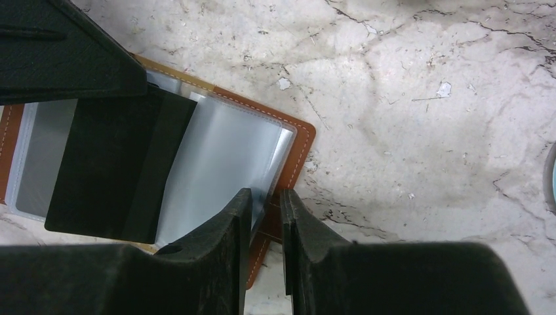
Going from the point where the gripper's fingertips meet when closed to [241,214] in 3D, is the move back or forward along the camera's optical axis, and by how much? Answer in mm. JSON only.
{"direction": "back", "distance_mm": 42}

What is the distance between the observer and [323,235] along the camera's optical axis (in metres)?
0.085

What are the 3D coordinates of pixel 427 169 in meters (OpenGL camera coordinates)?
(0.080, -0.006, -0.154)

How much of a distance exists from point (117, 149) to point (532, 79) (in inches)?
8.36

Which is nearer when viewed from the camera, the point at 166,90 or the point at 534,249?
the point at 166,90

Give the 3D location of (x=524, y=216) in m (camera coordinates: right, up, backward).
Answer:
(0.137, -0.032, -0.157)

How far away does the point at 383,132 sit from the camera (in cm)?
15.1

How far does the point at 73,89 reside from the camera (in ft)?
0.378

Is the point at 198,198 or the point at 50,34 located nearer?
the point at 50,34

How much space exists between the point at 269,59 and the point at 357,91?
0.157 ft

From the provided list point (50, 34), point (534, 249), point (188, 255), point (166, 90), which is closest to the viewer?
point (188, 255)

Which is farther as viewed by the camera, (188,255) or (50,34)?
(50,34)

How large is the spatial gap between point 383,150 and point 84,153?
152 mm

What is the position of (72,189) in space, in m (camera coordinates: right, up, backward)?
(-0.103, -0.015, -0.140)

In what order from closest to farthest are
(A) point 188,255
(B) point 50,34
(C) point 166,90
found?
(A) point 188,255, (B) point 50,34, (C) point 166,90

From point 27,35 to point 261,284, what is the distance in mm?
161

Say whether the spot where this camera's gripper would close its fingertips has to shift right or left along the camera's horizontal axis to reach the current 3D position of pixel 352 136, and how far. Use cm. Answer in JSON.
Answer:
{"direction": "right", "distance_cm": 4.5}

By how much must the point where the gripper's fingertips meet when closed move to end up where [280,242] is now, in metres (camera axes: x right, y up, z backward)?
(0.007, -0.029, -0.013)

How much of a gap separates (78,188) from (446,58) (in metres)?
0.196

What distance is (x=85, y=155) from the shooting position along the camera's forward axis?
138 mm

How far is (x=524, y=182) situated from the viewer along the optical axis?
15.3cm

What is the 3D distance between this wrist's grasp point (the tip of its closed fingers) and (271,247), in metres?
0.038

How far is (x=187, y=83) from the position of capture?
0.148 m

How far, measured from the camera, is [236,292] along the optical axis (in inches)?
3.46

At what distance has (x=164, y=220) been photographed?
158 mm

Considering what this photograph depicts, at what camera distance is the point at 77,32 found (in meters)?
0.109

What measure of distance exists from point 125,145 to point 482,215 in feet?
0.644
